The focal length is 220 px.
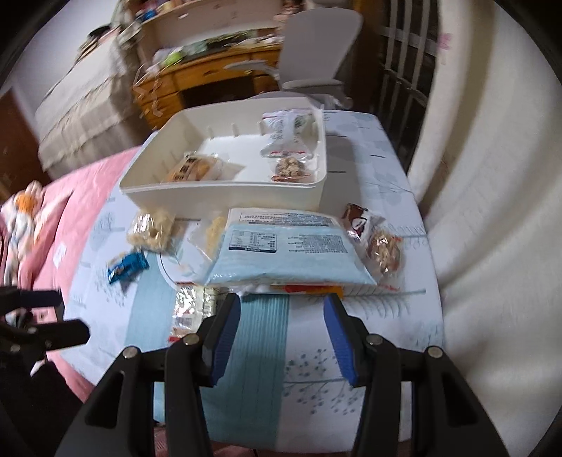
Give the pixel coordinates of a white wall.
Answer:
(492, 175)

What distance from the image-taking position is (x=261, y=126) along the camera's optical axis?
0.402 meters

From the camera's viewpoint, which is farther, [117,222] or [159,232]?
[117,222]

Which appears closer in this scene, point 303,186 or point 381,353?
point 381,353

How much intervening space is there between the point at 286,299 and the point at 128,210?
364 mm

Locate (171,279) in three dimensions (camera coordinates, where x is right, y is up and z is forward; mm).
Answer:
(-156, -54, 274)

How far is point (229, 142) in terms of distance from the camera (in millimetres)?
422

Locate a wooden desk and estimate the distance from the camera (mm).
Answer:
[210,78], 958 mm

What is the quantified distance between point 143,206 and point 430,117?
0.461 m

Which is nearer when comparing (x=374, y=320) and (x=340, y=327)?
(x=340, y=327)

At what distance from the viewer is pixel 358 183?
334 millimetres

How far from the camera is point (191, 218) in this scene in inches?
12.44

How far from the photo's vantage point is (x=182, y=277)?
0.902 feet

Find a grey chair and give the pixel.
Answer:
[316,45]

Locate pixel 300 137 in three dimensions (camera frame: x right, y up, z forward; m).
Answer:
(0.033, 0.184, 0.349)

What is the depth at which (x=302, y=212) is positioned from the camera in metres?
0.254

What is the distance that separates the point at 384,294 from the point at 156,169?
0.436 m

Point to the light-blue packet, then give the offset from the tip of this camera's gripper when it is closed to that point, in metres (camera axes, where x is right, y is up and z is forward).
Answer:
(291, 256), offset (0.007, 0.023, 0.059)

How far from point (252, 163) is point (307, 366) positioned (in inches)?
13.22

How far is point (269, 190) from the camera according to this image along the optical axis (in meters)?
0.236

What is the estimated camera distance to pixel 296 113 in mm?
356
